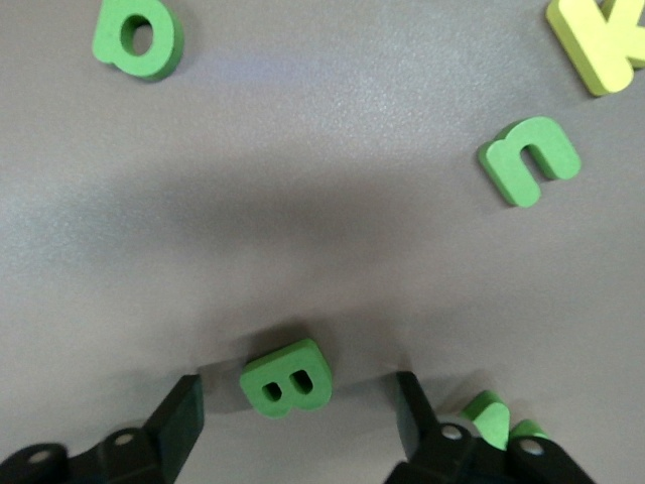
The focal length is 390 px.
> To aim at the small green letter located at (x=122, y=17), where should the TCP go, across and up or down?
left by 2.0 inches, then up by 5.2 inches
